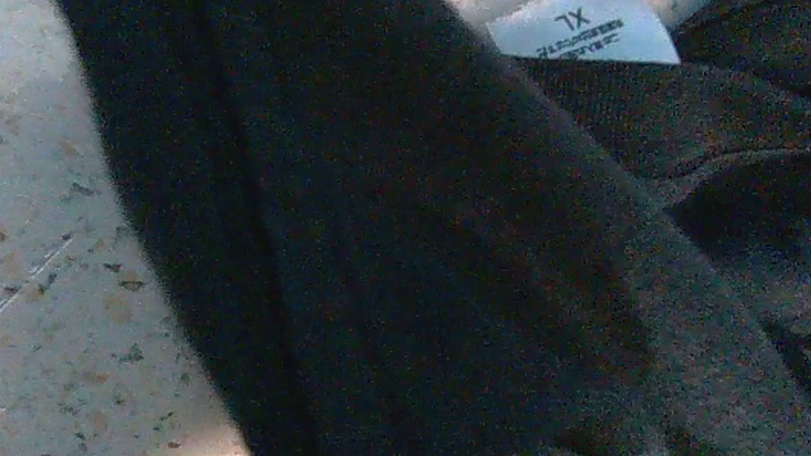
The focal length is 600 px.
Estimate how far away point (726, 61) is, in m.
0.129
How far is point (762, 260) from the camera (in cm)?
11.9
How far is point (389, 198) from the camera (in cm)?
8.9
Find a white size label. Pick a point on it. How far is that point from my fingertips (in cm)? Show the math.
Where the fingertips would meet: at (405, 455), depth ≈ 9.3 cm
White size label: at (580, 23), depth ≈ 11.0 cm
Forward = object depth - fingertip depth = 11.0 - 9.3 = 1.7 cm
Right of the fingertips ≈ 3.3 cm
Down from the fingertips ≈ -7.4 cm
Total distance = √(forward² + right² + down²) = √(1.7² + 3.3² + (-7.4)²) = 8.3 cm
